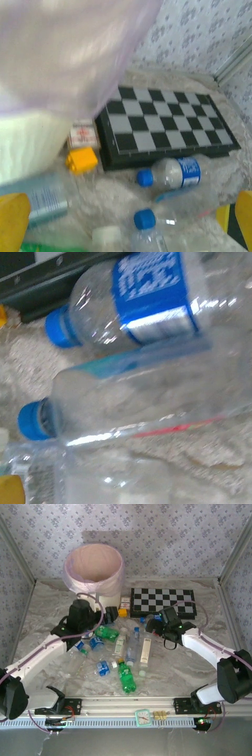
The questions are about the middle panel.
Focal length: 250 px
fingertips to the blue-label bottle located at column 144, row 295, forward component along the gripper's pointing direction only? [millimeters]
71 millimeters in the pointing direction.
